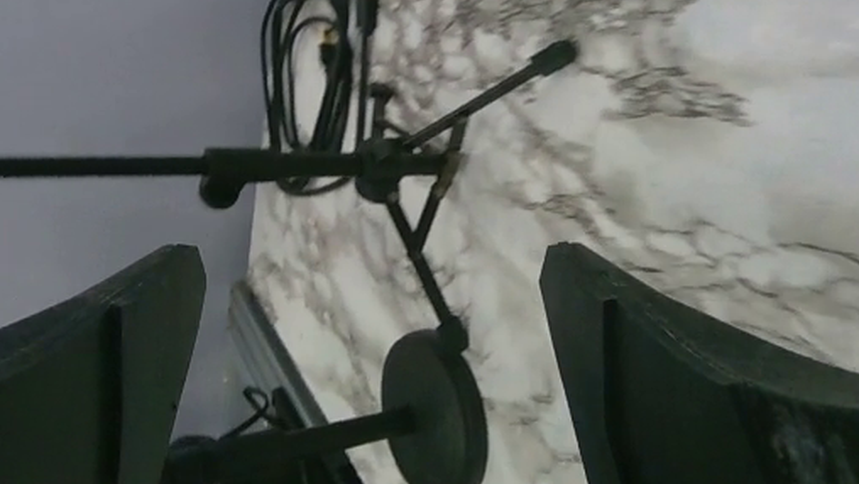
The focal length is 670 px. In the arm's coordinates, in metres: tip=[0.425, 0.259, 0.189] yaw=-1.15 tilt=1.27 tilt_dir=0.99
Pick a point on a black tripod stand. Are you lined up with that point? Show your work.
Black tripod stand: pixel (432, 422)
Where the gripper would land if lowered vertically: (802, 233)
Gap right in the picture ≈ -0.231 m
Gap up in the picture ≈ -0.124 m
Picture right, in the arm's axes = (cos(yaw), sin(yaw)) = (cos(-1.15), sin(-1.15)) = (0.408, -0.913)
Picture up, in the arm's axes = (-sin(yaw), cos(yaw)) = (0.913, 0.408)
Move = gap right × picture right + gap up × picture up = -0.231 × (0.408, -0.913) + (-0.124) × (0.913, 0.408) = (-0.207, 0.160) m
New position = tip + move = (0.425, 0.259) + (-0.207, 0.160) = (0.218, 0.419) m
Distance to move = √((-0.207)² + 0.160²) = 0.262 m
Lined up (within 0.02 m)? 0.262 ≥ 0.02, so no
